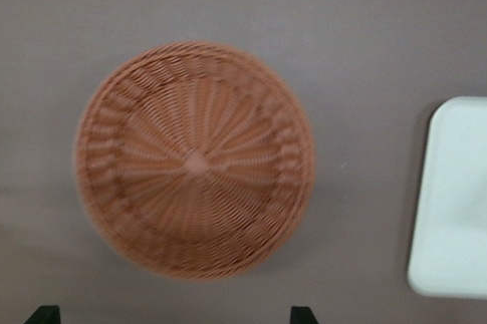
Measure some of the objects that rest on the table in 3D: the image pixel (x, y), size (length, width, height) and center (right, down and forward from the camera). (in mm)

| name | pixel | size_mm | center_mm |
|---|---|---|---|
| brown wicker basket | [194, 159] | [283, 282, 57] | [-64, 2, 498] |

